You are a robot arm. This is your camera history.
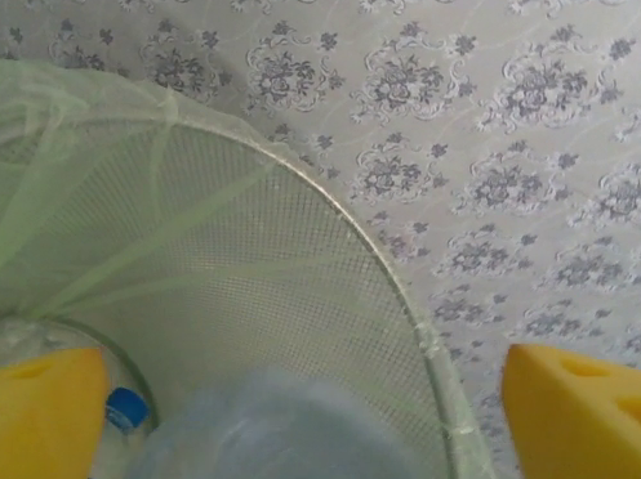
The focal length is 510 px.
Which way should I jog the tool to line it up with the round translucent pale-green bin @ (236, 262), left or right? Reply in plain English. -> To reach the round translucent pale-green bin @ (236, 262), the hand has to go left.
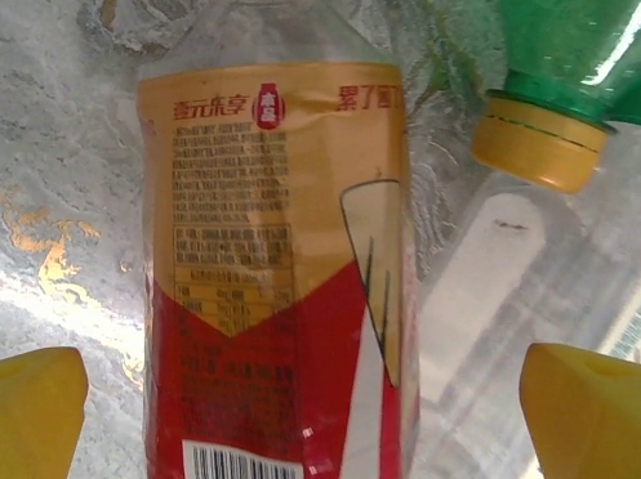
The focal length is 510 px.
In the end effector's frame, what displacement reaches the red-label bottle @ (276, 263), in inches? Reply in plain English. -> In gripper coordinates, the offset from the fingertips to the red-label bottle @ (276, 263) is 0.2 inches to the left, 0.9 inches up and 0.1 inches forward.
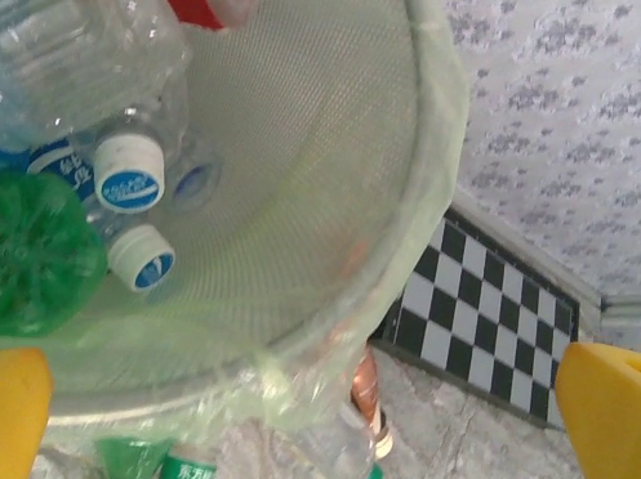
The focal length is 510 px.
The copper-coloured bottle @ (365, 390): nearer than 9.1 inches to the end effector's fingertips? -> no
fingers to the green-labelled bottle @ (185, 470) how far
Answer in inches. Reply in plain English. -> Measured from the fingertips, the green-labelled bottle @ (185, 470) is 12.5 inches away.
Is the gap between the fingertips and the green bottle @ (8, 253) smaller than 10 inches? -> yes
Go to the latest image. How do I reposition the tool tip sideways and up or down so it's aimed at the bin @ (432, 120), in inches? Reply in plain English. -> Getting the TCP in line with the bin @ (432, 120) takes 2.1 inches to the right and 0.3 inches up.
